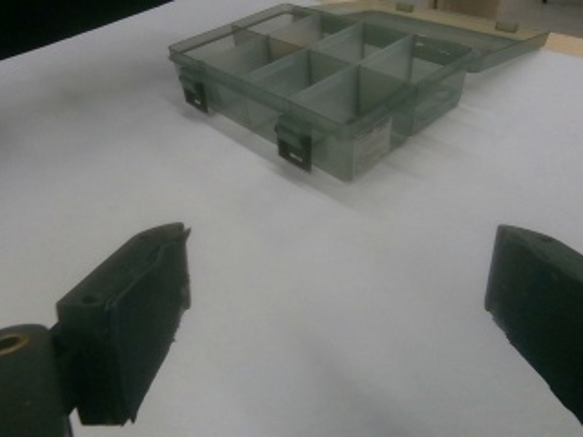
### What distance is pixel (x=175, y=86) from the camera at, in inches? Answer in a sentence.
Pixel (x=175, y=86) sits 14.3 inches from the camera.

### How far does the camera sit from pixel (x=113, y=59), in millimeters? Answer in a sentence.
The range from the camera to pixel (x=113, y=59) is 424 millimeters.

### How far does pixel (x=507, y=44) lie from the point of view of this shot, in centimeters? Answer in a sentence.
Pixel (x=507, y=44) is at a depth of 35.5 centimeters.

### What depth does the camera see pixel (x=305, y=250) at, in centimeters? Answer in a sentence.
Seen from the camera, pixel (x=305, y=250) lies at a depth of 21.1 centimeters.

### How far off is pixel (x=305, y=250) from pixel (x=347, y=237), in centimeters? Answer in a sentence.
As the crow flies, pixel (x=347, y=237) to pixel (x=305, y=250) is 2.4 centimeters.

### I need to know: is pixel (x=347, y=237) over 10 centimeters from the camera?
Yes

